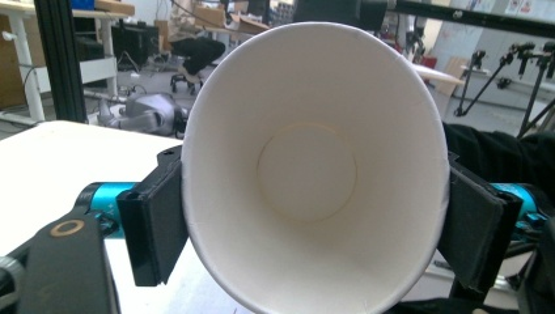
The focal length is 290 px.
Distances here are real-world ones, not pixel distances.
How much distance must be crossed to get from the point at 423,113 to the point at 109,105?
265.9 cm

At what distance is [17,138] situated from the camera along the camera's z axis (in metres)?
0.488

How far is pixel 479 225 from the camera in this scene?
0.066m

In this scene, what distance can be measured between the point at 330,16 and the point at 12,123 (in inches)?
96.90

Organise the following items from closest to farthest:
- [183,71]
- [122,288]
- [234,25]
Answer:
[122,288], [234,25], [183,71]

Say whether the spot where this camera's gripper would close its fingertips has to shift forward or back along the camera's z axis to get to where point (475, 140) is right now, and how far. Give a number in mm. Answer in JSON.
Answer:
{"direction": "forward", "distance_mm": 171}

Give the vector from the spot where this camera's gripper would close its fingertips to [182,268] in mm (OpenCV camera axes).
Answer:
(-108, 109, 180)

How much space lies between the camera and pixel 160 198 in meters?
0.070

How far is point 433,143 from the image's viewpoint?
0.081 meters

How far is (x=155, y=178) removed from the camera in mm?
74

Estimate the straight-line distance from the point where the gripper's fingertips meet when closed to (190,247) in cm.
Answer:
25.5

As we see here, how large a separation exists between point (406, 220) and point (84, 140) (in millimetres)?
580

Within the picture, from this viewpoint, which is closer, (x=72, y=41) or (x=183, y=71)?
(x=72, y=41)

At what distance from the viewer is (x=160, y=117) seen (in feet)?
6.171

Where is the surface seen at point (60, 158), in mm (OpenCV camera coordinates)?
(-341, 3, 443)

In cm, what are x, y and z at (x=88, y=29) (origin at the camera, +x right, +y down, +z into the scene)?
(-186.2, -125.3, 276.7)

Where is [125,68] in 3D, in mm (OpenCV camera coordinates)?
(-1821, -1052, 3365)

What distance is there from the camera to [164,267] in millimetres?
72

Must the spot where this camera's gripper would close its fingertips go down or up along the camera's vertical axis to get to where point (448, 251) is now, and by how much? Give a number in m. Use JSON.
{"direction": "down", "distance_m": 0.018}

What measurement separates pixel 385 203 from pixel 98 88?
3.102 m

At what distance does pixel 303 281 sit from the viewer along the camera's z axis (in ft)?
0.298

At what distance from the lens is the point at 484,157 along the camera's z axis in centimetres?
29.1

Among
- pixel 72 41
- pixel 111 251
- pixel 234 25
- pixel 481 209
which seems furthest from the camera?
pixel 234 25

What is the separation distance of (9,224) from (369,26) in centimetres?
40.8

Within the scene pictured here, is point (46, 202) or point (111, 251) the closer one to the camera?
point (111, 251)

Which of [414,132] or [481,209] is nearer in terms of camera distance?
[481,209]

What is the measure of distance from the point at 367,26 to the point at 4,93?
2.764 meters
